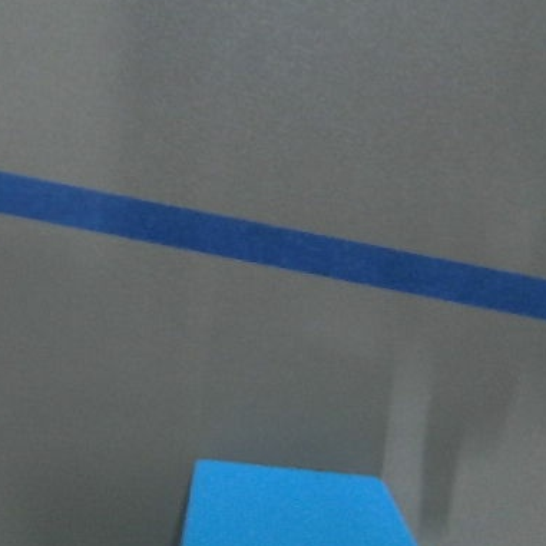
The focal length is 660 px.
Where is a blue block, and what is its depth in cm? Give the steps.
Pixel: (277, 539)
Edges: (184, 535), (410, 535)
Span in pixels = 410 - 184 = 226 px
True span ≈ 4.9 cm
Depth = focal length · true span / span in pixels = 660 · 4.9 / 226 = 14.3 cm
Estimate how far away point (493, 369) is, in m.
0.170
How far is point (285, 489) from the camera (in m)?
0.160
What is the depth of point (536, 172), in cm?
16.2
